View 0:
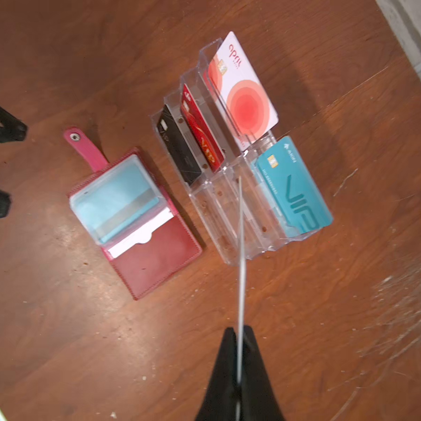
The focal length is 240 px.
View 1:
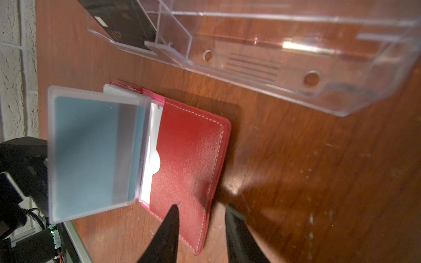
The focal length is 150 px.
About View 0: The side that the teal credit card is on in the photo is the right.
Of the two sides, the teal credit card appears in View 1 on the left.
